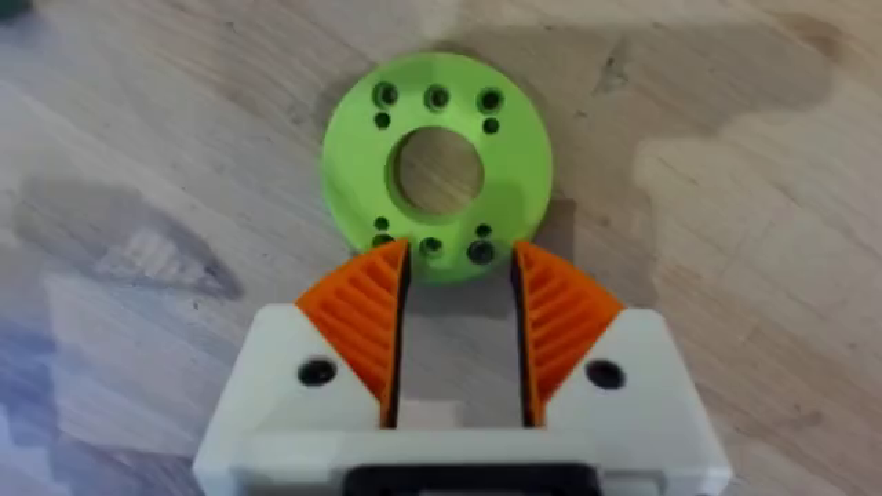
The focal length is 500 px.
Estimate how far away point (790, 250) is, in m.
0.217
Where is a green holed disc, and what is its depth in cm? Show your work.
Pixel: (430, 90)
Edges: (333, 114), (541, 215)
Size in the image = √((541 − 333)² + (215 − 114)²) = 231 px
True size ≈ 9.2 cm
Distance = focal length × true size / size in the image = 500 × 9.2 / 231 = 19.9 cm
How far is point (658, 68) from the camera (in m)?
0.199
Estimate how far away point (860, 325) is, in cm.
22.5
